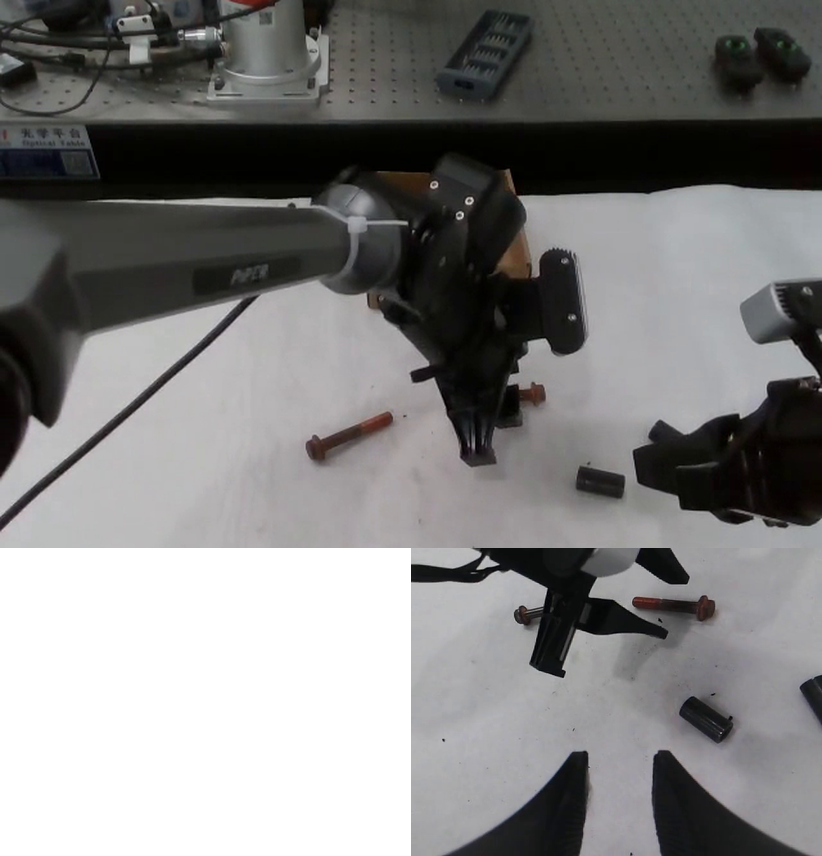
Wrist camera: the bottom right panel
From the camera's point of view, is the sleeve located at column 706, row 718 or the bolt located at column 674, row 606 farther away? The bolt is more distant.
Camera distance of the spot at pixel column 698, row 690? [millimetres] It's about 238 millimetres away.
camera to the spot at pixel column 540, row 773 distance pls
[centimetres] 26.4 centimetres, roughly.
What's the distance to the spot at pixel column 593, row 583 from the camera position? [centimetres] It's roughly 18.8 centimetres from the lens.
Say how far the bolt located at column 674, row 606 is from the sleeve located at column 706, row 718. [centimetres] About 10.1 centimetres.
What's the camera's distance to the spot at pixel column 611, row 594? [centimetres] It's about 30.3 centimetres away.
